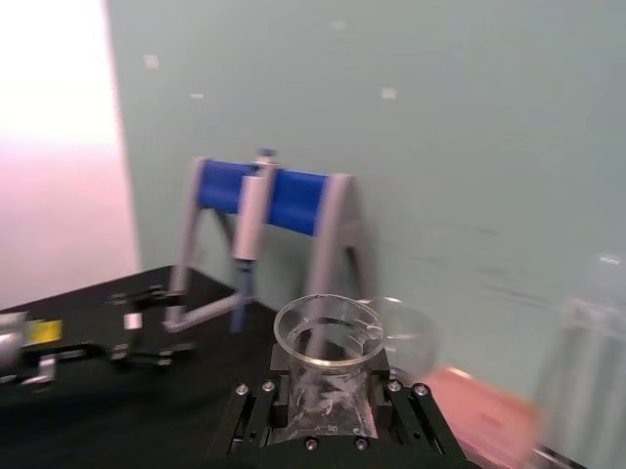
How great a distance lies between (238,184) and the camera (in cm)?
52.3

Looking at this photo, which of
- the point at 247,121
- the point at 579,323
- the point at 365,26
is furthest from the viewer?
the point at 247,121

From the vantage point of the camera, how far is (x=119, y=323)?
39.1cm

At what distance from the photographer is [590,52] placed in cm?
31.2

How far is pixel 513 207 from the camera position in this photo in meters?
0.379

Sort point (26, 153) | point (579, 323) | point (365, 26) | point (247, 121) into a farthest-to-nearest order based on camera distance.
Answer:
point (26, 153) → point (247, 121) → point (365, 26) → point (579, 323)

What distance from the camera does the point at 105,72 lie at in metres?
0.940

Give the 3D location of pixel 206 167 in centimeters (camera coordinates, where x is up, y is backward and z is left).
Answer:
(10.1, -57.7, 15.5)

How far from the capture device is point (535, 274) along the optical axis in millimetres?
378

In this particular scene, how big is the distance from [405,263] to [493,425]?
0.197 metres

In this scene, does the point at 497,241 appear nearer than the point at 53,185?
Yes

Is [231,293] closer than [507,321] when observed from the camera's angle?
No

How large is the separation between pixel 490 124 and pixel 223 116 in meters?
0.462

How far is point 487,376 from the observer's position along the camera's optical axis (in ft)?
1.426

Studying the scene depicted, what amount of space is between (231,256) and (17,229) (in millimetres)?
555

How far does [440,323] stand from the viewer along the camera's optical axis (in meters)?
0.464

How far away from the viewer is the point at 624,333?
1.078 ft

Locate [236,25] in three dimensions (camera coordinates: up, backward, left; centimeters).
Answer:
(33.2, -60.8, 11.8)

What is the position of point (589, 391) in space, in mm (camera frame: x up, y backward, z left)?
(-148, -359, -262)

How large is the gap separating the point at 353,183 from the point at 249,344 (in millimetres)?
312

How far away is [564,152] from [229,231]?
48.4 centimetres

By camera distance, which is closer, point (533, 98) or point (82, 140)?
point (533, 98)

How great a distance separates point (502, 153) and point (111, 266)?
102.7 cm
